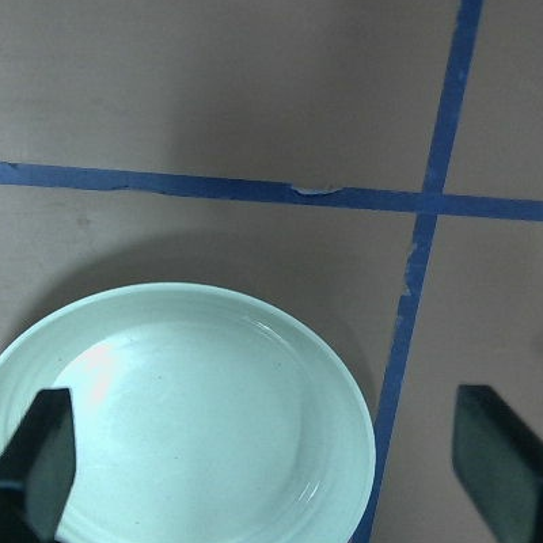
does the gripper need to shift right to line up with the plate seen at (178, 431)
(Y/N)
N
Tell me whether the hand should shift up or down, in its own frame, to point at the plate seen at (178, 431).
down
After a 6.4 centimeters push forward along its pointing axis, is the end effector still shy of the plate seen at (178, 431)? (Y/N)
Y
